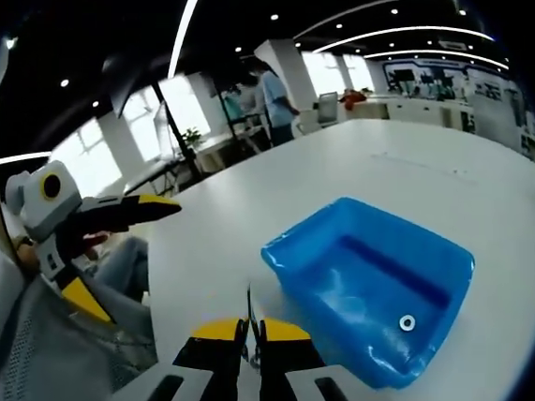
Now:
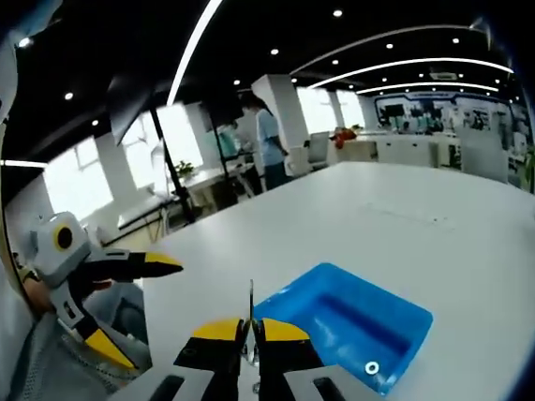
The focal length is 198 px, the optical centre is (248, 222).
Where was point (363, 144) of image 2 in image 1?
[373, 106]
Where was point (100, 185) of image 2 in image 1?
[107, 164]
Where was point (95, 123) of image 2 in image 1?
[95, 104]
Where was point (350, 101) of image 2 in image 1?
[358, 65]
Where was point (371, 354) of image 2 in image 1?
[405, 307]
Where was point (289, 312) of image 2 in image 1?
[305, 257]
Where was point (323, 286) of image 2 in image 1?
[344, 225]
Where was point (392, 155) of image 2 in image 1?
[403, 117]
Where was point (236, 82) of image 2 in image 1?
[238, 49]
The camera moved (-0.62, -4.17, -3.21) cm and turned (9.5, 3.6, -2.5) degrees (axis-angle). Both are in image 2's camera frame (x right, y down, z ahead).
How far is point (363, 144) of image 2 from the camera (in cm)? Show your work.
Same point in image 1: (373, 106)
Lens distortion: too large to triangulate
Depth by eye ≈ 232.8 cm
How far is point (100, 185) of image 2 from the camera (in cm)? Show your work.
Same point in image 1: (107, 164)
Lens distortion: too large to triangulate
Depth by eye ≈ 309.9 cm
